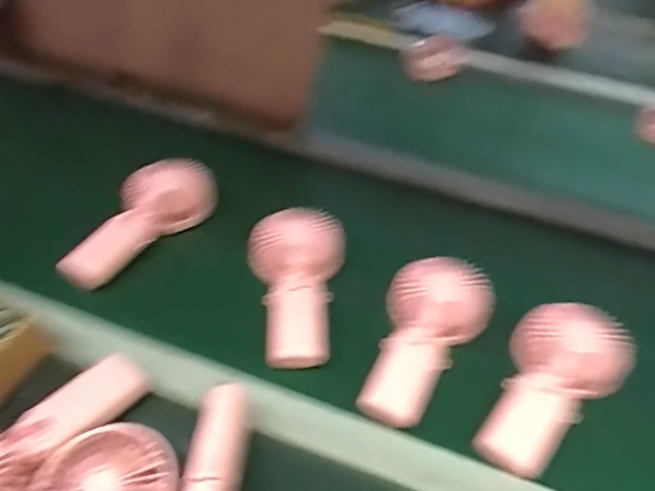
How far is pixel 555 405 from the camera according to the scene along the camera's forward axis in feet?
1.493

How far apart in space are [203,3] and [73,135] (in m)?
0.299

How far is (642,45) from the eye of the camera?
39.54 inches

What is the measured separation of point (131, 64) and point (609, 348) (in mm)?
767

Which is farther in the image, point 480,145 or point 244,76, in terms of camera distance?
point 244,76

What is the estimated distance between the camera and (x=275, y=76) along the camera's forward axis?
1.263 metres

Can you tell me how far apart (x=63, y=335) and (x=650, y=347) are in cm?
69.8

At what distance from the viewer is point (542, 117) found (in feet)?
3.426

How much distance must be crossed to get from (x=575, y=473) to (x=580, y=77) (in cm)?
72.1

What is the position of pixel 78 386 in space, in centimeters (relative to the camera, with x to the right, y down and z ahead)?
(-20.1, 11.4, 42.4)

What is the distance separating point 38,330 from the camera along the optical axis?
447mm

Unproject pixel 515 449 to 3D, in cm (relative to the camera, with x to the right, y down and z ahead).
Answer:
(15.7, 17.0, 43.9)

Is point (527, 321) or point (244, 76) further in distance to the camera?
point (244, 76)

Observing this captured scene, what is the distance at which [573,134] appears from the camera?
42.12 inches

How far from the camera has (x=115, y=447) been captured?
15.39 inches

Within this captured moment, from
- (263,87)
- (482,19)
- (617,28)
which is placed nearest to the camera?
(617,28)

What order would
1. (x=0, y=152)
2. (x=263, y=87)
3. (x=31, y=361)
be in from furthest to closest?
(x=263, y=87)
(x=0, y=152)
(x=31, y=361)

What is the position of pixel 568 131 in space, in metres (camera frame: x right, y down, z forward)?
(0.489, -0.230, 1.068)

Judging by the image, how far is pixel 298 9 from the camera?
1.199 metres

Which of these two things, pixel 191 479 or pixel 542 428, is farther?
pixel 542 428

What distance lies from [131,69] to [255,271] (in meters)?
0.515

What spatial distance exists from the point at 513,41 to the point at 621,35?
0.767ft

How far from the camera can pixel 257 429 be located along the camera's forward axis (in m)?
0.419
